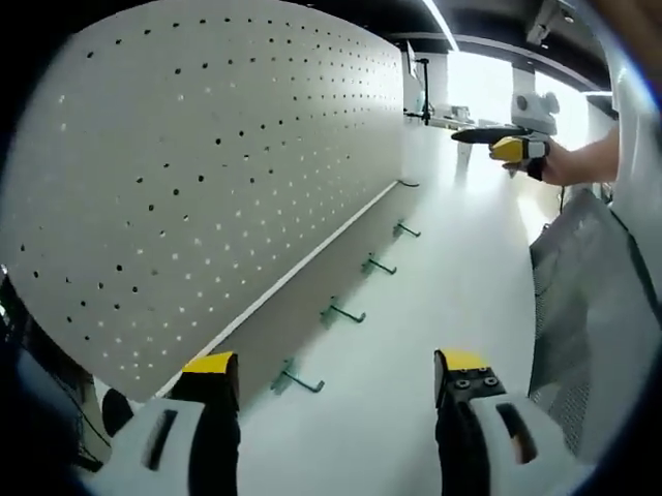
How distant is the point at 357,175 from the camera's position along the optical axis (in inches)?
14.57

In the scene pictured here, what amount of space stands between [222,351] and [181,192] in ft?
0.60

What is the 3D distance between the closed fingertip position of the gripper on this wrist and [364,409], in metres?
0.11

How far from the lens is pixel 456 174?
0.61 metres

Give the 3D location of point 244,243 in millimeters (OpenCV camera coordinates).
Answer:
(-98, -10, 224)

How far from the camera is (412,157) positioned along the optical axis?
74.3cm

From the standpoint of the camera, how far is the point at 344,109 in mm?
276

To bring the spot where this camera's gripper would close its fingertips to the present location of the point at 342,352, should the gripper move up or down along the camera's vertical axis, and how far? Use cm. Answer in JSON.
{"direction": "down", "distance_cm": 5.6}

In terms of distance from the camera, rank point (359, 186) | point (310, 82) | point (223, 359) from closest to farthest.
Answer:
1. point (223, 359)
2. point (310, 82)
3. point (359, 186)

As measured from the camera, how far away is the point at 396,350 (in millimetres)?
210

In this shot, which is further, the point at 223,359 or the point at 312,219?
the point at 312,219

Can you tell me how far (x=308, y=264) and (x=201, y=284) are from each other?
0.17 meters

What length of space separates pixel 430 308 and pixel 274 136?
269 mm

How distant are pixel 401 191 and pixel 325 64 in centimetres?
35.8

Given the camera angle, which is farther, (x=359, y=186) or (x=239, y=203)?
(x=359, y=186)

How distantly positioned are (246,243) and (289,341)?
0.392ft

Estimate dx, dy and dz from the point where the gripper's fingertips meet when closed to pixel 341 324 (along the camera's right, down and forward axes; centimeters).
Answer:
(1.1, 3.3, 11.9)

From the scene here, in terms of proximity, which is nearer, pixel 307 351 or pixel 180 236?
pixel 180 236

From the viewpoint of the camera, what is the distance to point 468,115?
2687 millimetres

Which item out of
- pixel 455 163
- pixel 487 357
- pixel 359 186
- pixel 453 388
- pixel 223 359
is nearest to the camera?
pixel 453 388

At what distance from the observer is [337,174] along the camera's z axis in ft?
1.05

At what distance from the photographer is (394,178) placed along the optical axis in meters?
0.53

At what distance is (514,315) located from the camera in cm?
21.2

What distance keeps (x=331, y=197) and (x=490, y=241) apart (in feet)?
0.99

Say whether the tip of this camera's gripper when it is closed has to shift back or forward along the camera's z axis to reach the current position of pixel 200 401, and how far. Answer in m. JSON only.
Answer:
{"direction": "back", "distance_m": 0.069}

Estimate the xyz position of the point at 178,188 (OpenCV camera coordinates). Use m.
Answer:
(-0.129, -0.053, 0.142)

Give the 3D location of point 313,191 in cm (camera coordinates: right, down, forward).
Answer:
(-2.8, -8.4, 29.2)
